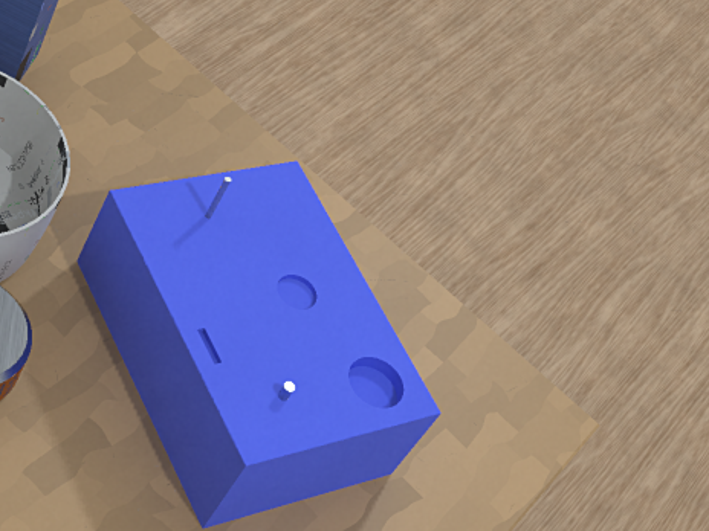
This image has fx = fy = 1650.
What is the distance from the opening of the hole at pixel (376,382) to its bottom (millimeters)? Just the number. 11
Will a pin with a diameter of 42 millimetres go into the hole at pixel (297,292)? no
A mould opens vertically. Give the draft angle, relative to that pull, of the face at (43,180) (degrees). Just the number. 5
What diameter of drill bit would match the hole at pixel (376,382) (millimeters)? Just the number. 38
